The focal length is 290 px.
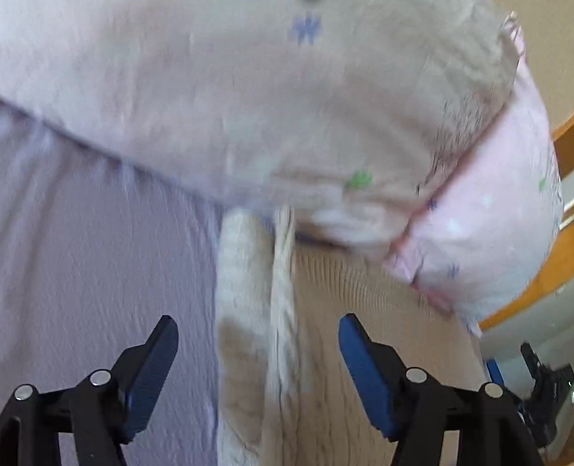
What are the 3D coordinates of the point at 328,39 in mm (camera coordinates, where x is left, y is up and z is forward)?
(-25, 106, 132)

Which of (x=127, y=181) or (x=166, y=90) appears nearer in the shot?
(x=166, y=90)

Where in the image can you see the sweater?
(256,364)

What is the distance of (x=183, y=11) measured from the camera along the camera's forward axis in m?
0.099

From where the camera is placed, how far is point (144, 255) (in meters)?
0.140

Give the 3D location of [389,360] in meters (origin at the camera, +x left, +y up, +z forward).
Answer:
(-0.034, -0.041, 0.084)

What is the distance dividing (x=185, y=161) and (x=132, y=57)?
0.225 feet

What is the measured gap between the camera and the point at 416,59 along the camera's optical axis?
15.7 centimetres

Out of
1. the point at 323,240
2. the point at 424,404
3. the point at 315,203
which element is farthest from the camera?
the point at 323,240

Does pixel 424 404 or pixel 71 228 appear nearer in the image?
pixel 424 404

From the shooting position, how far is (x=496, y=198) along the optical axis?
28.2 cm

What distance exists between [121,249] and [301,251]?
132mm

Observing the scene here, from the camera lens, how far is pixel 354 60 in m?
0.144

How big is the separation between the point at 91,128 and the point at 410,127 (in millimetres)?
212

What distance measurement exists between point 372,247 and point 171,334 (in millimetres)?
198

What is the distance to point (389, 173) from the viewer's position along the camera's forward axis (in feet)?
0.702

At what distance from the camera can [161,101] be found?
125mm

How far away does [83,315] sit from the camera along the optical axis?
10.1 cm
